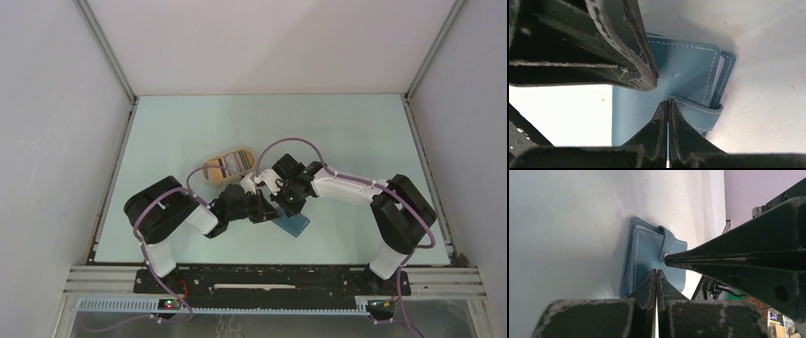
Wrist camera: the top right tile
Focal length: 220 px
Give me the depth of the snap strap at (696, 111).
The snap strap at (696, 111) appears at a camera distance of 15.2 centimeters.
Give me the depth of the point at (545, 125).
The point at (545, 125) appears at a camera distance of 21.6 centimeters.
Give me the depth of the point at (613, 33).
The point at (613, 33) appears at a camera distance of 6.9 centimeters.
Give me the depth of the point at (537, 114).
The point at (537, 114) appears at a camera distance of 21.0 centimeters.
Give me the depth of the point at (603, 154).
The point at (603, 154) appears at a camera distance of 3.3 centimeters.
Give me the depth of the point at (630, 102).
The point at (630, 102) appears at a camera distance of 17.1 centimeters.
